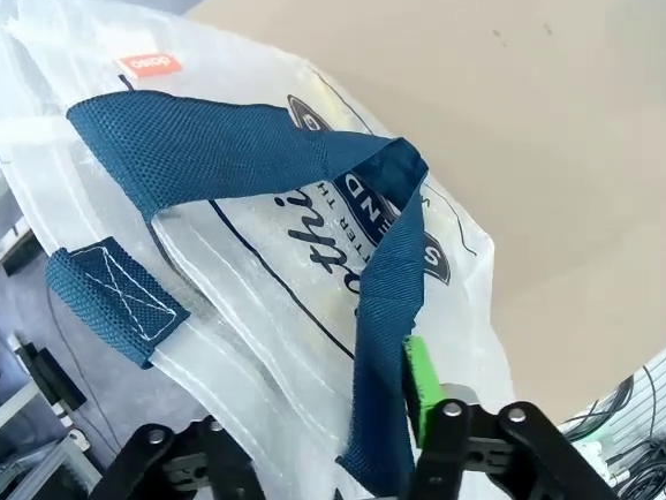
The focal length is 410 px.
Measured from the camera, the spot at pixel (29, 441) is 1.50 m away.
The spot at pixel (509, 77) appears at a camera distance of 0.34 m.
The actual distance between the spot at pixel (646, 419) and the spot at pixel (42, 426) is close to 2.21 m.
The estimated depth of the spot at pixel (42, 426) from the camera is 1.47 m.
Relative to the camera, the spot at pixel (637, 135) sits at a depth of 0.35 m.
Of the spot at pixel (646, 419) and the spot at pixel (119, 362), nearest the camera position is the spot at pixel (646, 419).
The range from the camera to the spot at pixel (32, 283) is 1.33 m.
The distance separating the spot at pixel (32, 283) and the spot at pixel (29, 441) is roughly 0.88 m.
